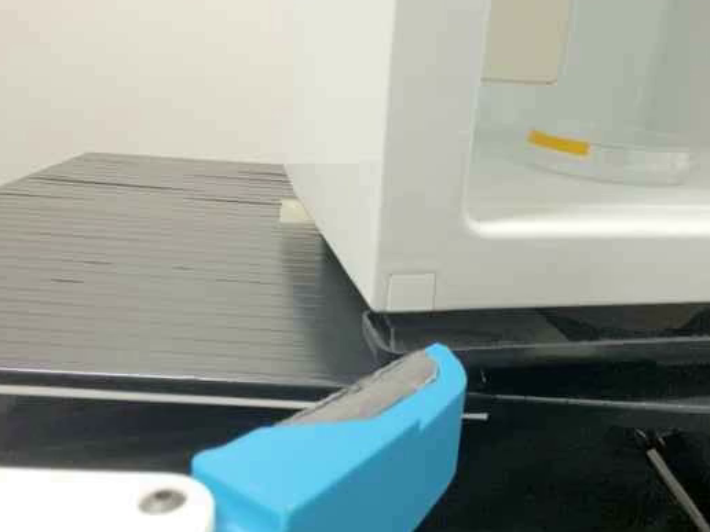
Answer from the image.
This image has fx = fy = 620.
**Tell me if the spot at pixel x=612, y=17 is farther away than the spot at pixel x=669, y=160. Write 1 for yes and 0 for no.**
1

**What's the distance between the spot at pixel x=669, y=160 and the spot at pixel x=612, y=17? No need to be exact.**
187 millimetres

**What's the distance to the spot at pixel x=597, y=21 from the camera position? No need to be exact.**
435 millimetres

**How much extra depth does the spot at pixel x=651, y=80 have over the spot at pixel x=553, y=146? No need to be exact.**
138 millimetres

